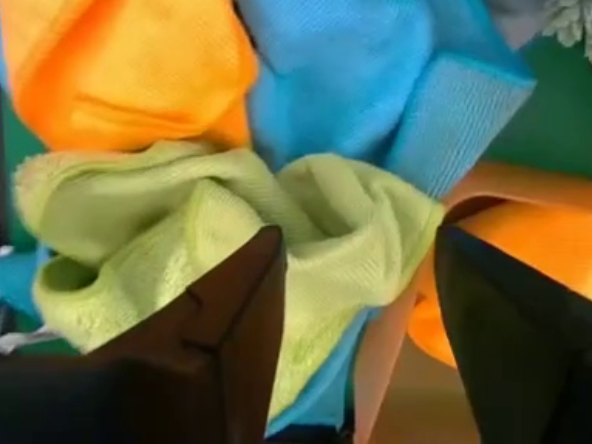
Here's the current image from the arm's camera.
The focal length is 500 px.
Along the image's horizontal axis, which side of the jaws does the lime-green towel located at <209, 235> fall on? Left.
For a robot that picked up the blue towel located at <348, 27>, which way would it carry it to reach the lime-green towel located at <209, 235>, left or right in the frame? Left.
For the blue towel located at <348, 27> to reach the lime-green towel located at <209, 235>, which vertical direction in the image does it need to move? Down.
